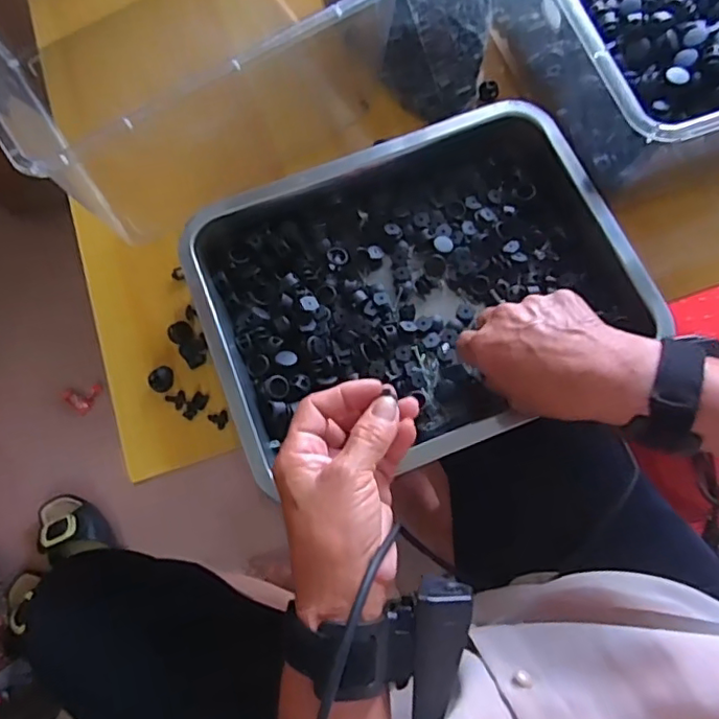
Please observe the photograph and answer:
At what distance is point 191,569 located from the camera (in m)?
0.55

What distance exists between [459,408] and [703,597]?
0.23 m

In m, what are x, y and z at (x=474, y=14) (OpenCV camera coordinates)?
(0.095, -0.285, 0.498)

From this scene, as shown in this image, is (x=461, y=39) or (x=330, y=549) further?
(x=461, y=39)

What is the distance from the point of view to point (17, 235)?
1.11 m

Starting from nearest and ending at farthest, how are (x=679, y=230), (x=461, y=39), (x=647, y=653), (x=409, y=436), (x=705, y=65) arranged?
1. (x=647, y=653)
2. (x=409, y=436)
3. (x=705, y=65)
4. (x=461, y=39)
5. (x=679, y=230)

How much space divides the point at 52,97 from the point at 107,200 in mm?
140

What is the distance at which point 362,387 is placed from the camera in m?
0.36

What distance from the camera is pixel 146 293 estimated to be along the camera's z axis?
1.638ft

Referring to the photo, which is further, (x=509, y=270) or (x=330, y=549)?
(x=509, y=270)

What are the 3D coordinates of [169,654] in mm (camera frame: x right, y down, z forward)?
(-157, 245, 501)

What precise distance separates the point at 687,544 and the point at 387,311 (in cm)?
32.7

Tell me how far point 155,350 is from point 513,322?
0.920ft

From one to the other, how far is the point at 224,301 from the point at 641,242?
396 mm

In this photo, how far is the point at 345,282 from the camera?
1.567ft

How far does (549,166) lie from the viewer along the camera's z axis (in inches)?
19.30

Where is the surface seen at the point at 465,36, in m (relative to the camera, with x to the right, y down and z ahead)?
(0.088, -0.268, 0.499)

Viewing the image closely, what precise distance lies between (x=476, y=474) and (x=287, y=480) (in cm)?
25.9

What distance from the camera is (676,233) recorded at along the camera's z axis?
0.56 meters

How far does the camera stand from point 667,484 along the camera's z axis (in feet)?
2.08

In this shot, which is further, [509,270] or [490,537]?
[490,537]

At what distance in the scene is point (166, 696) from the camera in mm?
485

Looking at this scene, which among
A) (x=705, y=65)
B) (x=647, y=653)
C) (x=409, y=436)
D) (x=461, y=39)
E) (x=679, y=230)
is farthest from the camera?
(x=679, y=230)
